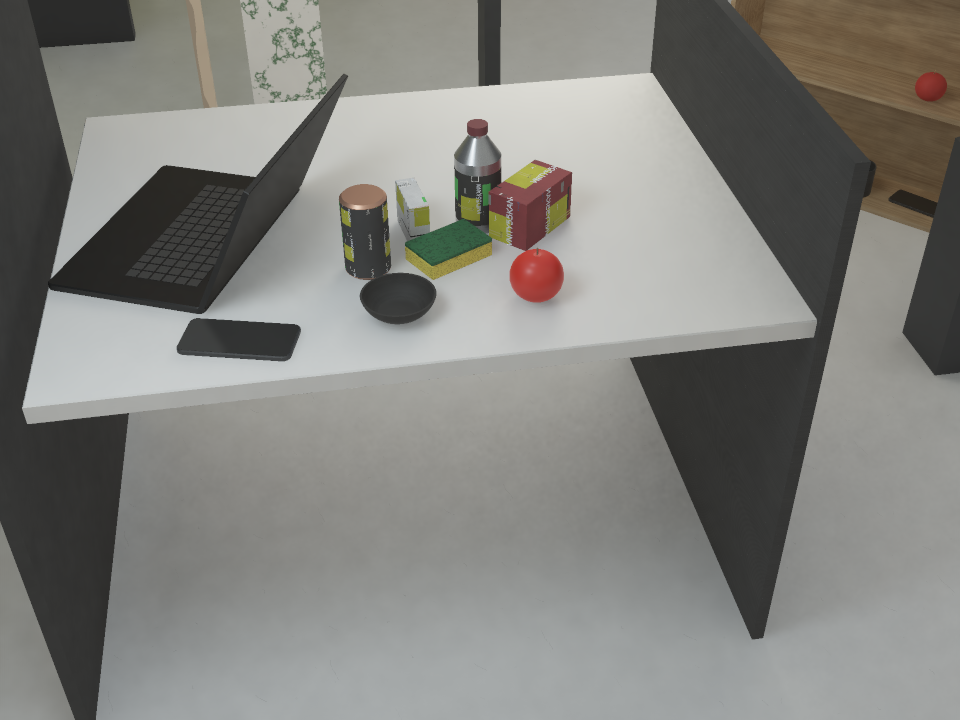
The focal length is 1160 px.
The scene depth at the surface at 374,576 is 6.8 ft.
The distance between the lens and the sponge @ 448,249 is 5.4 ft.
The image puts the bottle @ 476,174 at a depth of 5.5 ft.
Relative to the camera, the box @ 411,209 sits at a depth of 5.5 ft.
